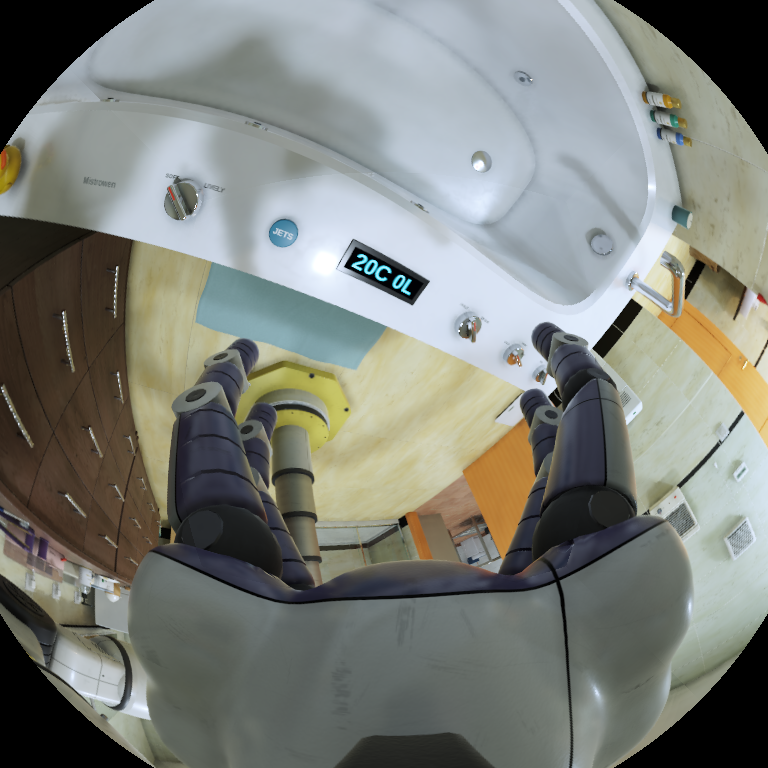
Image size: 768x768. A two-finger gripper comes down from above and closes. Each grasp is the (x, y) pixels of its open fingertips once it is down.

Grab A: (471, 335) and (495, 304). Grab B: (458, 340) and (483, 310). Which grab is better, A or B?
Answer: B

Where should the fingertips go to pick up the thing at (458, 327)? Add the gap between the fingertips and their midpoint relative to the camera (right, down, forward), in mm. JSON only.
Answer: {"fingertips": [[453, 337], [481, 311]], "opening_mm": 66, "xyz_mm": [136, -97, 419]}

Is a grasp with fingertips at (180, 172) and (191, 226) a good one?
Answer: Yes

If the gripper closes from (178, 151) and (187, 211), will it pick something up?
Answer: No

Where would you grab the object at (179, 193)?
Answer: [[181, 169], [192, 229]]

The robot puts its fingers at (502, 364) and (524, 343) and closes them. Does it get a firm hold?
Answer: Yes

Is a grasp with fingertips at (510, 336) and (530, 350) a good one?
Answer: No

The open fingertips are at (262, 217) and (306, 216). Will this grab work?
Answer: No

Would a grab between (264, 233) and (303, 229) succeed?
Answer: Yes

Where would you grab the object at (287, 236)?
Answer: [[261, 226], [307, 239]]

